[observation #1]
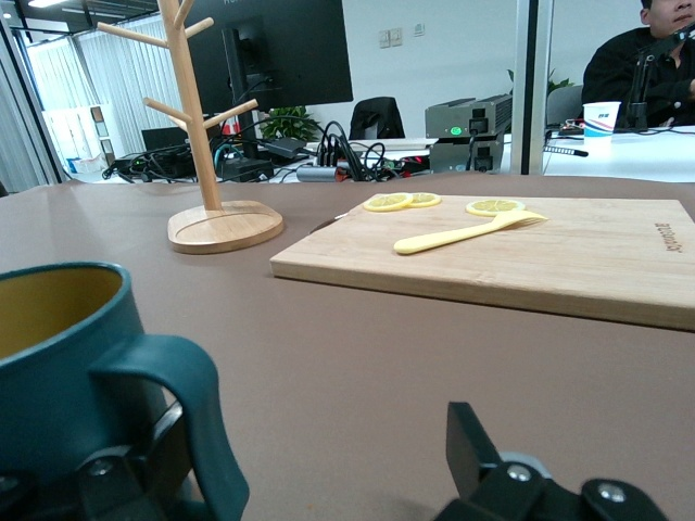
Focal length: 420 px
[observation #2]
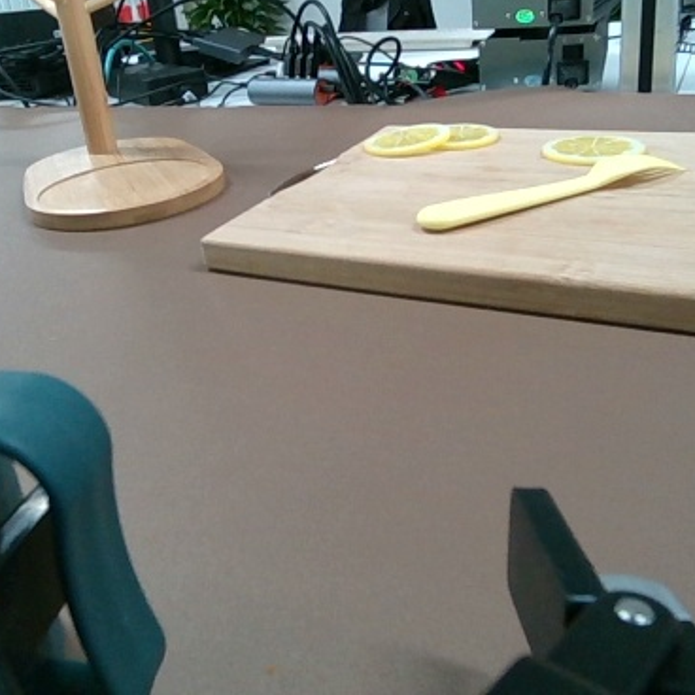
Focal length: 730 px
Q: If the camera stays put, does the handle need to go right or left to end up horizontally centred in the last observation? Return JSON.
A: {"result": "right"}
